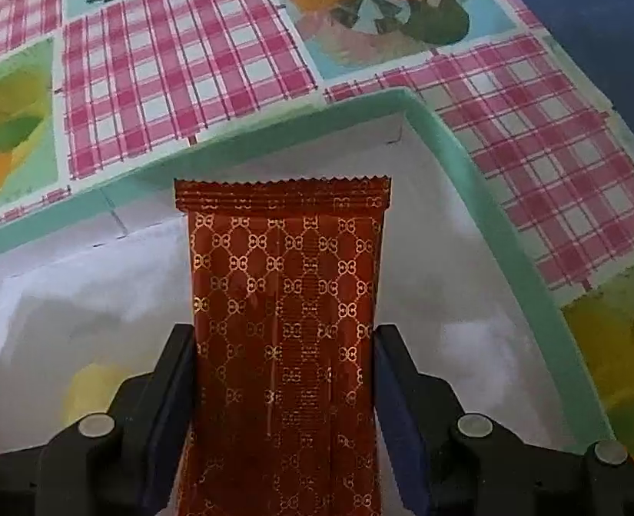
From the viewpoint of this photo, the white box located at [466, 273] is 16 centimeters away.
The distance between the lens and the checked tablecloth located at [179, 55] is 22 centimeters.
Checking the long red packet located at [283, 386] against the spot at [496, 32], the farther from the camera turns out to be the spot at [496, 32].
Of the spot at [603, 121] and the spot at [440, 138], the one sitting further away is the spot at [603, 121].
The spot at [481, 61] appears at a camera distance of 21 centimeters.
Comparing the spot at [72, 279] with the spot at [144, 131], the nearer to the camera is the spot at [72, 279].
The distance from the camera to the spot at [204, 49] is 22 centimeters.
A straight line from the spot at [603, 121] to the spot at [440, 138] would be 10 centimeters long.
